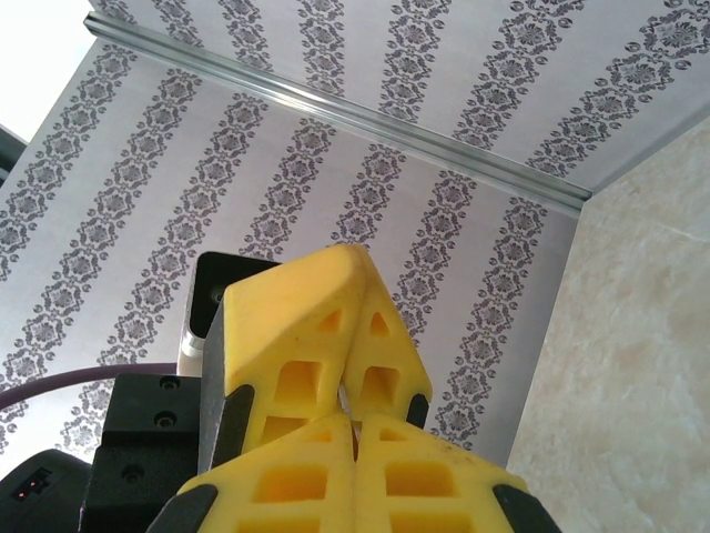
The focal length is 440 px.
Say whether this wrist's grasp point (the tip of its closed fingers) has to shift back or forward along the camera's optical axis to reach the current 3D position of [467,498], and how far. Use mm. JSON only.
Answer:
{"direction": "back", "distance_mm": 33}

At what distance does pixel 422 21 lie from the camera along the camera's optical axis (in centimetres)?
55.4

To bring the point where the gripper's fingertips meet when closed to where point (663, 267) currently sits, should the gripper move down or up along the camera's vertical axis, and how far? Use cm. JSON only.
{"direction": "up", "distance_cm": 4.0}

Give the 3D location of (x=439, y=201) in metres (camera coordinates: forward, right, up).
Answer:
(0.770, 0.149, 0.123)

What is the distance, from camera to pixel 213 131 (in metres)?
0.80

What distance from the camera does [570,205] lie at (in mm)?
749

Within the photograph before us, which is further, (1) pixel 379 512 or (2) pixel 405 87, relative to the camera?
(2) pixel 405 87

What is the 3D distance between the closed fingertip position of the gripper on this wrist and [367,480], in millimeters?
28

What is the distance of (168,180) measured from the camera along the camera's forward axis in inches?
30.44

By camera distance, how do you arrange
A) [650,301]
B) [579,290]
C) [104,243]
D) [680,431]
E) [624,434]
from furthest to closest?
[104,243] → [579,290] → [650,301] → [624,434] → [680,431]

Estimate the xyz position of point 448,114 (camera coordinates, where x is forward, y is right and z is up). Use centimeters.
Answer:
(70.7, 15.2, 25.4)

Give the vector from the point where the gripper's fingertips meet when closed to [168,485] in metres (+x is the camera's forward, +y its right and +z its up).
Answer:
(0.032, -0.055, -0.027)

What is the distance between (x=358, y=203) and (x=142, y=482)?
673 millimetres

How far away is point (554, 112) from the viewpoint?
0.61 metres

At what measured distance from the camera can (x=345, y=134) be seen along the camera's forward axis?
0.80 meters

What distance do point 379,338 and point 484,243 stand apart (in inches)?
27.27

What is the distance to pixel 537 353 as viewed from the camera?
2.308 feet

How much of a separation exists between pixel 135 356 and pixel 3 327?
230 mm

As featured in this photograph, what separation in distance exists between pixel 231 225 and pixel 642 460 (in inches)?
25.55

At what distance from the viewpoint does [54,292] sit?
2.389 ft

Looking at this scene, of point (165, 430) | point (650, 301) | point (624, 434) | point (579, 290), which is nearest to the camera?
point (165, 430)

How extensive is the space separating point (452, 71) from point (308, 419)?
0.63m

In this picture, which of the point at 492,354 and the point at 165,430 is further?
the point at 492,354

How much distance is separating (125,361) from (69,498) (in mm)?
596

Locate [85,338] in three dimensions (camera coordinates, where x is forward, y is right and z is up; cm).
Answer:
(71.4, -44.4, -11.0)

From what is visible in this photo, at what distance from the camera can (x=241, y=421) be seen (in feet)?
0.30
